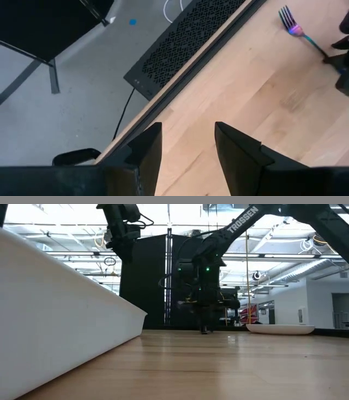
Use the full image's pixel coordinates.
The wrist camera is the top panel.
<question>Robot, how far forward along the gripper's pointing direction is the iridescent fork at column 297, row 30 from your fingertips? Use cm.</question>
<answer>28.3 cm</answer>
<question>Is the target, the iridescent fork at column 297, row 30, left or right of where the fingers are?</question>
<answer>right</answer>
